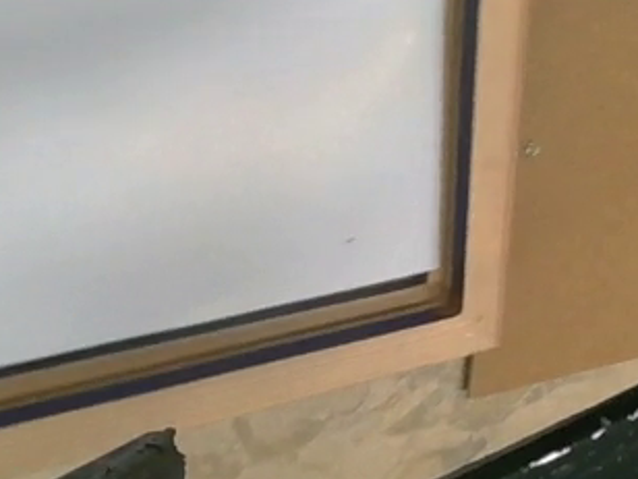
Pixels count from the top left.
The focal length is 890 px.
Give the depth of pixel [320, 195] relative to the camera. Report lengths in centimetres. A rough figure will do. About 25 cm
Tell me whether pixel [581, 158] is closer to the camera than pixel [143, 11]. No
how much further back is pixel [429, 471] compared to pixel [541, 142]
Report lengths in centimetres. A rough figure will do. About 4 cm
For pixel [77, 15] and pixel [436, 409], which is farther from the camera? Pixel [436, 409]
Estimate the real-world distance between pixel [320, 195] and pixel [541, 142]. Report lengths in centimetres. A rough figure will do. About 7 cm
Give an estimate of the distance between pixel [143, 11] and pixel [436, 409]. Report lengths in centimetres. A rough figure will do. About 16 cm
